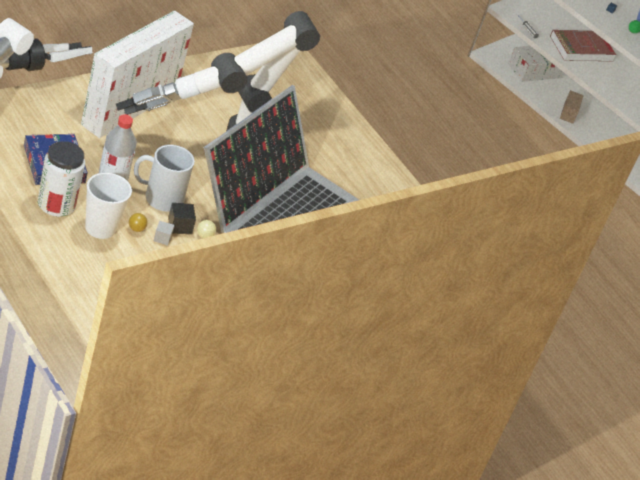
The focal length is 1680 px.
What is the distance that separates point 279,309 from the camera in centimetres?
294.9

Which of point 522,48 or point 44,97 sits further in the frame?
point 522,48

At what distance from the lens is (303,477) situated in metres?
3.442

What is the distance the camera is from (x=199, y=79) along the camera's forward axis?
11.689ft

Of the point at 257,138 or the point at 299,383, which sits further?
the point at 257,138

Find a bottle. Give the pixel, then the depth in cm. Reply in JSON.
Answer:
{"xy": [119, 149], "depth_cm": 347.6}

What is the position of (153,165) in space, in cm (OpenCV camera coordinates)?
(-34.9, -15.6, 352.7)

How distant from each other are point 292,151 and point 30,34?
2.072 ft

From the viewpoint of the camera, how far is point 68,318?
129.26 inches

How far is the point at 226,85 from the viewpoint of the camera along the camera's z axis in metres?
3.552

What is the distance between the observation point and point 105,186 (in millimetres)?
3461

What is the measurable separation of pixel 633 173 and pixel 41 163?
218.1 cm

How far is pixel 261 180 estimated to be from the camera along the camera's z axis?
3637 millimetres

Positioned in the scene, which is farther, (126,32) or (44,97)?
(126,32)

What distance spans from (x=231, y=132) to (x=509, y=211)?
685mm

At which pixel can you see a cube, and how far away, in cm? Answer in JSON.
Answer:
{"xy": [163, 232], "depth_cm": 347.9}

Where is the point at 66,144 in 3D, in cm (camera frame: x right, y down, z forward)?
(-51.6, -19.4, 342.7)

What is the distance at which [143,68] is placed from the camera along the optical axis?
12.037 feet

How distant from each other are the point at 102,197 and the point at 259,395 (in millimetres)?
619
